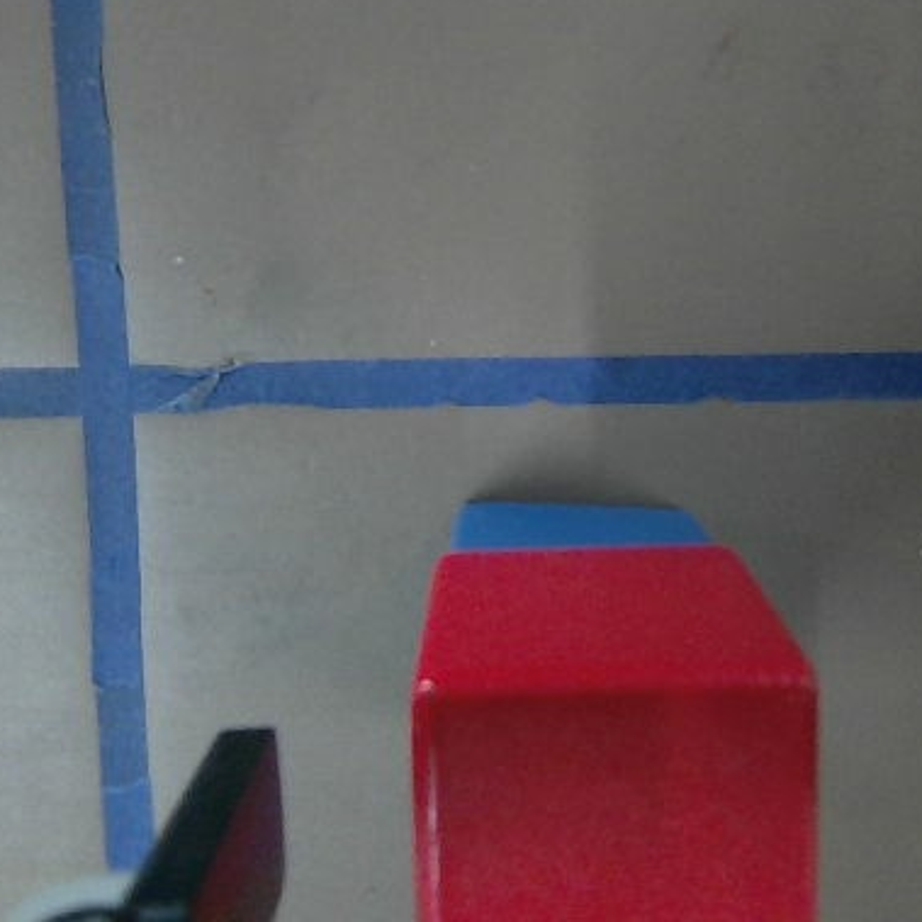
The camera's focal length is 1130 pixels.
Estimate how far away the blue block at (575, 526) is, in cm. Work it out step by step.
Actual size ~ 4.7 cm
Endpoints: (456, 526), (699, 526)
Size in pixels = 699 - 456 = 243 px
Depth = focal length * actual size / size in pixels = 1130 * 4.7 / 243 = 21.9 cm
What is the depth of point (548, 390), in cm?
22.7
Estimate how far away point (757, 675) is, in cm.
14.0
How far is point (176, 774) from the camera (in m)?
0.236
